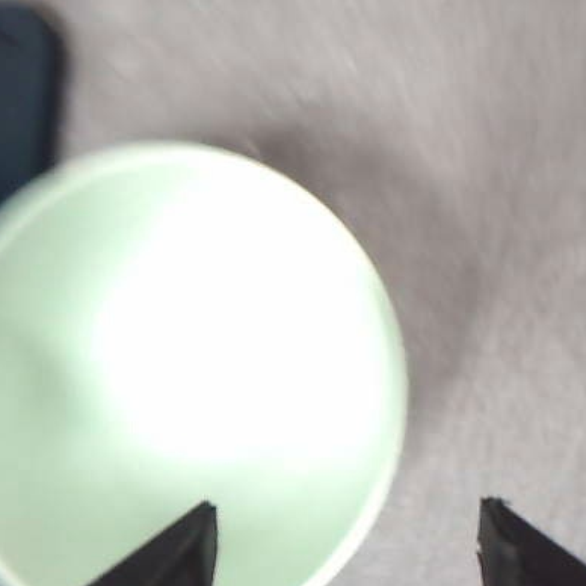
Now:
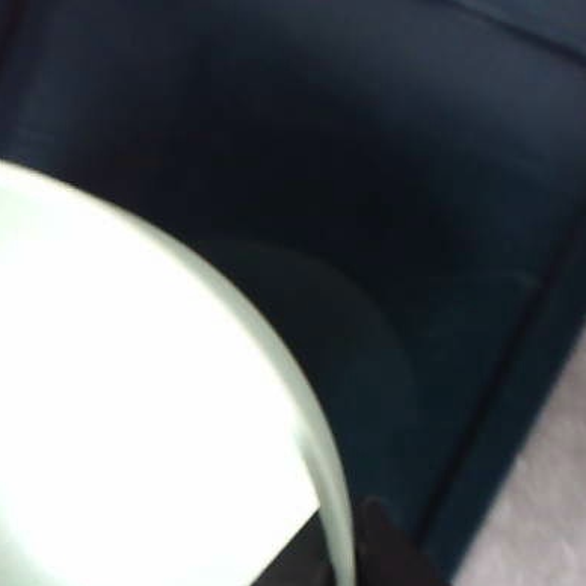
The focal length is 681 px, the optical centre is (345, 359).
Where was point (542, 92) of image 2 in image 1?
out of view
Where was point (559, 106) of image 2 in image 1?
out of view
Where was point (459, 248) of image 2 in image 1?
out of view
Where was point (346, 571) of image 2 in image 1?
moved
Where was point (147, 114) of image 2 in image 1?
out of view
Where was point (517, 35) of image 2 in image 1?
out of view
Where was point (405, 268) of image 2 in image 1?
out of view
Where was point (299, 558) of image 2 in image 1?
on the gripper
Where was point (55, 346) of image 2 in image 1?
out of view
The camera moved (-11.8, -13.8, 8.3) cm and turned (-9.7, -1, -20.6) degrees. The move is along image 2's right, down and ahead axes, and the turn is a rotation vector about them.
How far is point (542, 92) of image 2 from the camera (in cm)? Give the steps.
Same point in image 1: out of view, so can't triangulate
Estimated depth: about 14.5 cm
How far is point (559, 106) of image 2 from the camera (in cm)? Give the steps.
Same point in image 1: out of view, so can't triangulate
Estimated depth: about 14.4 cm
